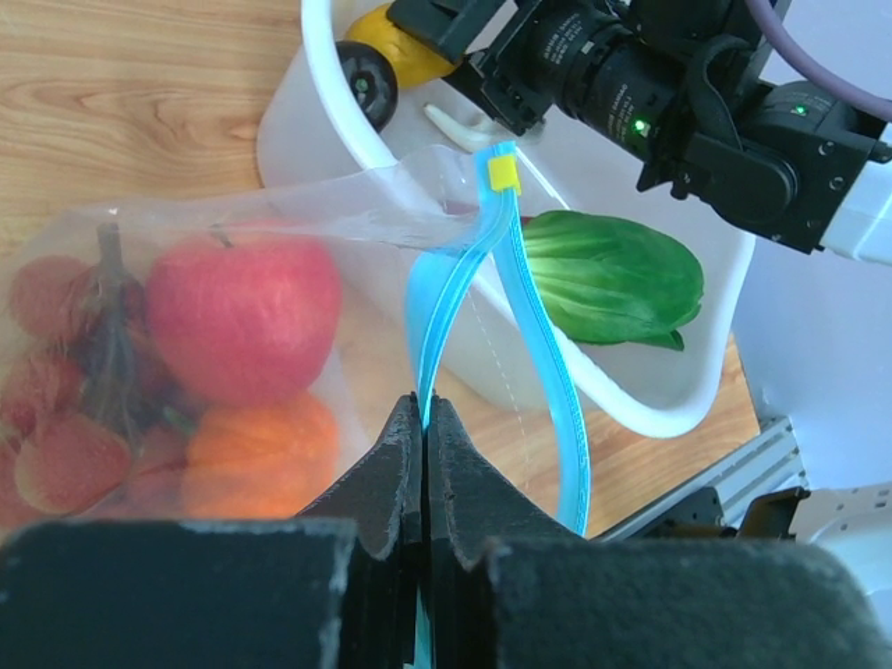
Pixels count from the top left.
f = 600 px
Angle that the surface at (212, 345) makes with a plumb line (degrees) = 40
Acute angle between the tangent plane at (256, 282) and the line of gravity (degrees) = 67
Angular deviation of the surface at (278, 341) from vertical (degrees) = 62
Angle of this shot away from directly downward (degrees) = 38
